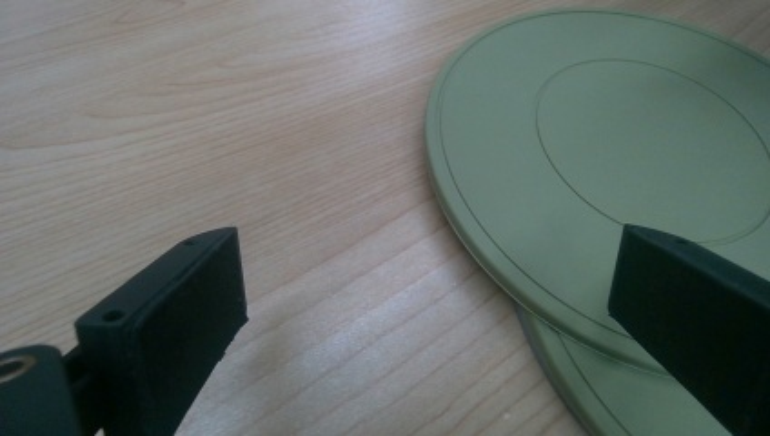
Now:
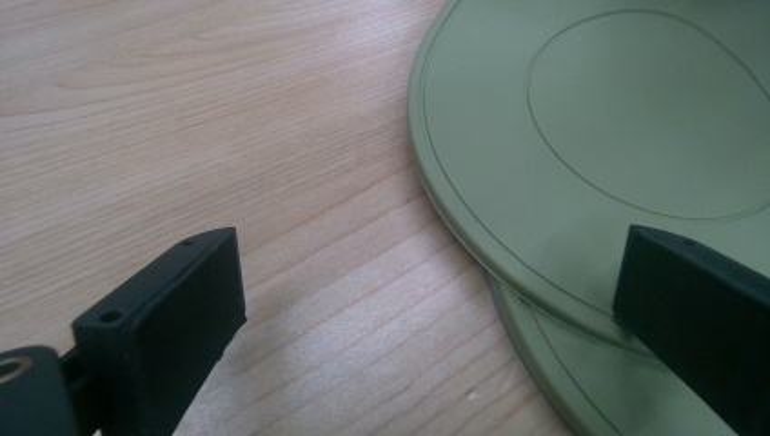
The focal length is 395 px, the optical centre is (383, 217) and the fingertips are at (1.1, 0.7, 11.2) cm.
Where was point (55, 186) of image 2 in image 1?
[95, 217]
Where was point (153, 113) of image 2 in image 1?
[185, 143]
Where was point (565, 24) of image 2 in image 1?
[570, 62]
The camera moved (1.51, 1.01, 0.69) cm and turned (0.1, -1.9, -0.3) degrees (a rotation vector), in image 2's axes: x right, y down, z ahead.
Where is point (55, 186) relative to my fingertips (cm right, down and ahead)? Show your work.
Same point in image 1: (95, 217)
Lens distortion: small
Corrected for the turn = (95, 217) rotated by (-0.1, 1.9, 0.3) degrees = (115, 216)
Parallax in x = 115 - 55 = 60 px
Pixels from centre = 115 - 383 = -268 px
Depth = (focal length · move right - pixels from centre · move ahead) / parallax = (395 · 1.51 - (-268) · 0.69) / 60 = (596.45 - (-184.92)) / 60 = 781.37 / 60 = 13.0 cm
Right of the camera = (x - centre x) · depth / focal length = (55 - 383) · 13.0 / 395 = -10.8 cm
Down from the camera = (y - centre y) · depth / focal length = (186 - 217) · 13.0 / 395 = -1.0 cm
Offset = (right, down, depth) - fingertips = (-10.8, -1.0, 13.0) - (1.1, 0.7, 11.2) = (-11.9, -1.7, 1.8) cm
Between the fingers? no
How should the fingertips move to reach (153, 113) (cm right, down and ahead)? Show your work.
Same point in image 1: (185, 143)
Lens distortion: small
Corrected for the turn = (185, 143) rotated by (-0.1, 1.9, 0.3) degrees = (202, 144)
Parallax in x = 202 - 153 = 49 px
Pixels from centre = 202 - 383 = -181 px
Depth = (focal length · move right - pixels from centre · move ahead) / parallax = (395 · 1.51 - (-181) · 0.69) / 49 = (596.45 - (-124.89)) / 49 = 721.34 / 49 = 14.7 cm
Right of the camera = (x - centre x) · depth / focal length = (153 - 383) · 14.7 / 395 = -8.6 cm
Down from the camera = (y - centre y) · depth / focal length = (113 - 217) · 14.7 / 395 = -3.9 cm
Offset = (right, down, depth) - fingertips = (-8.6, -3.9, 14.7) - (1.1, 0.7, 11.2) = (-9.7, -4.6, 3.5) cm
Between the fingers? no
